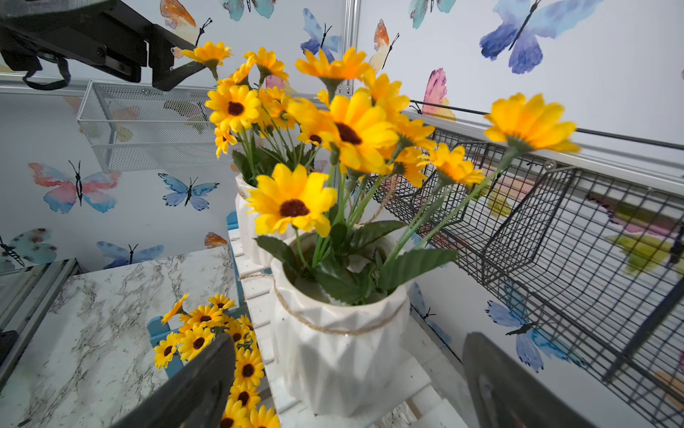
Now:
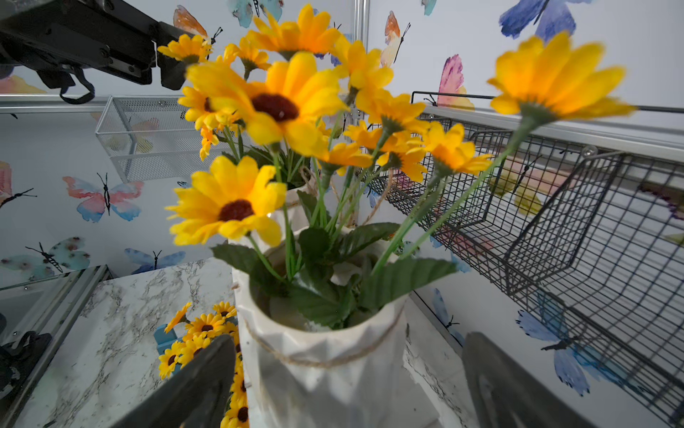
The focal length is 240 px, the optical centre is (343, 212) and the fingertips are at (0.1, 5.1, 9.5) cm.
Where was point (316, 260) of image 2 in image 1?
[335, 251]
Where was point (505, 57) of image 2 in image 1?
[498, 102]
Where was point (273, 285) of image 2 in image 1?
[299, 272]
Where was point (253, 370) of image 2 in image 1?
[284, 344]
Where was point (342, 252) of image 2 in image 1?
[353, 245]
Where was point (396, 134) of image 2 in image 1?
[407, 148]
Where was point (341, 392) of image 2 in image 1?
[364, 355]
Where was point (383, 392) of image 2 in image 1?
[392, 358]
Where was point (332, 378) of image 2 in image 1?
[359, 343]
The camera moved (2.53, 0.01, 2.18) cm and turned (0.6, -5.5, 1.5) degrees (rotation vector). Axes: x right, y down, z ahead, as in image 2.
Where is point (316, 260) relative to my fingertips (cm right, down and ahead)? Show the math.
Match in image 1: (335, 251)
Lens distortion: small
With the camera's turn undone = (335, 251) rotated by (-0.6, 5.5, -1.5) degrees = (359, 254)
Disparity in x = 359 - 316 = 43 px
Pixels from centre = 359 - 343 = 16 px
Depth = (focal length × move right - pixels from centre × move ahead) / disparity = (240 × 2.53 - 16 × 2.18) / 43 = (607.2 - 34.88) / 43 = 572.32 / 43 = 13.3 cm
Right of the camera ≈ -1.5 cm
Down from the camera ≈ 2.5 cm
From the fingertips = (right, down, depth) - fingertips = (-1.5, 2.5, 13.3) - (0.1, 5.1, 9.5) = (-1.6, -2.6, 3.8) cm
If I closed now, would that point be between the fingertips? no
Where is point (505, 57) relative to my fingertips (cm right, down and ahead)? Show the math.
Match in image 1: (498, 102)
Lens distortion: small
With the camera's turn undone = (498, 102) rotated by (-0.6, 5.5, -1.5) degrees = (529, 93)
Disparity in y = 93 - 57 = 36 px
Pixels from centre = 93 - 212 = -119 px
Depth = (focal length × move down - pixels from centre × move ahead) / disparity = (240 × 0.01 - (-119) × 2.18) / 36 = (2.4 - (-259.42)) / 36 = 261.82 / 36 = 7.3 cm
Right of the camera ≈ 4.9 cm
Down from the camera ≈ -4.4 cm
From the fingertips = (right, down, depth) - fingertips = (4.9, -4.4, 7.3) - (0.1, 5.1, 9.5) = (4.8, -9.5, -2.2) cm
If I closed now, would that point be between the fingertips? no
